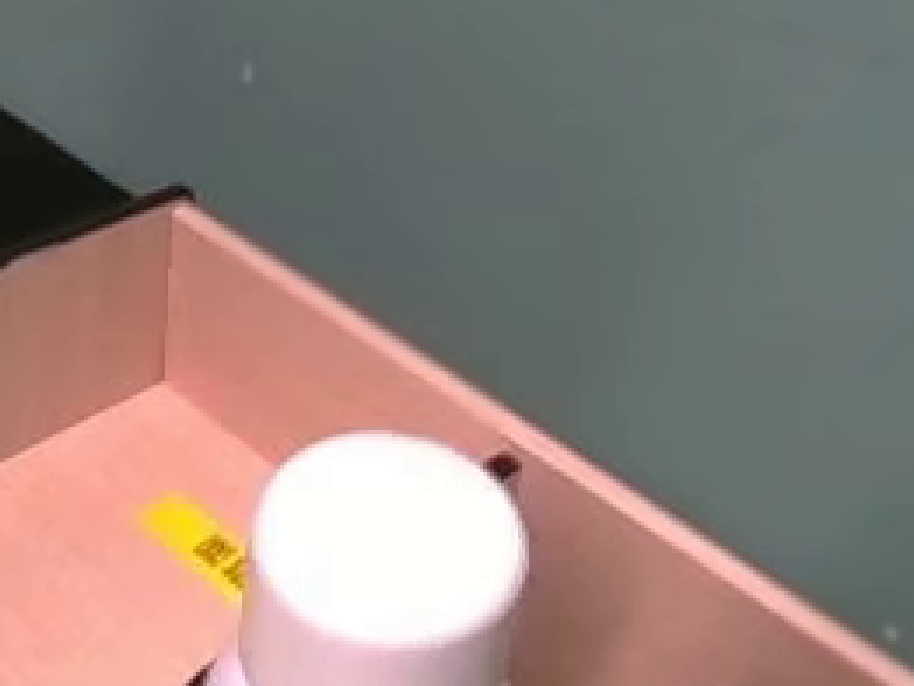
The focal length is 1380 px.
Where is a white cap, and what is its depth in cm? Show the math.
Position in the image: (386, 540)
Edge pixels: (248, 569), (509, 622)
Size in the image = sqrt((509 - 248)**2 + (622 - 569)**2) = 266 px
True size ~ 3.2 cm
Distance from the camera = focal length * true size / size in the image = 1380 * 3.2 / 266 = 16.6 cm
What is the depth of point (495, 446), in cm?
27.5
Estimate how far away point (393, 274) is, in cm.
50.3
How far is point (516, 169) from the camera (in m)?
0.444
